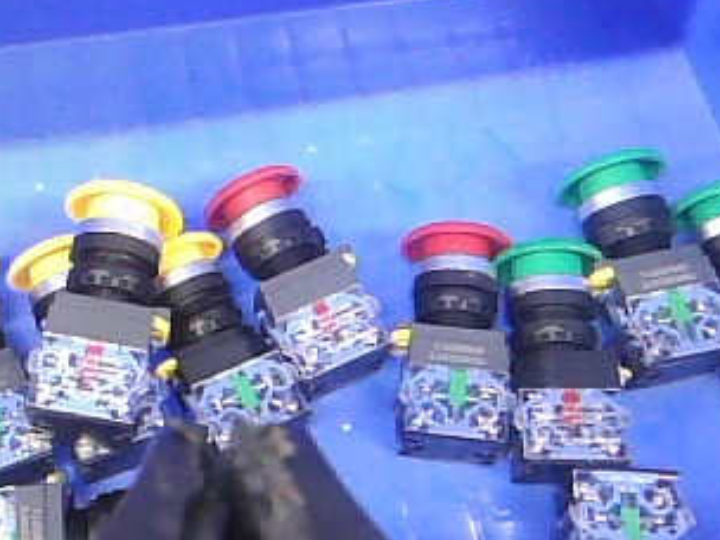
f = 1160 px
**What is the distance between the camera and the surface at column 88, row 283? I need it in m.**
~0.350 metres

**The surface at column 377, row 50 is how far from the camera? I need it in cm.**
~46.8 centimetres

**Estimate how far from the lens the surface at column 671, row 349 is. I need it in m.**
~0.394 metres

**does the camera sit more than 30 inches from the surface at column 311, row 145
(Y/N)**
N

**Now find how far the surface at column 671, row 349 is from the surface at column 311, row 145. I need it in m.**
~0.149 metres

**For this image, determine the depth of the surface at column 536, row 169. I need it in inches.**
~17.8 inches

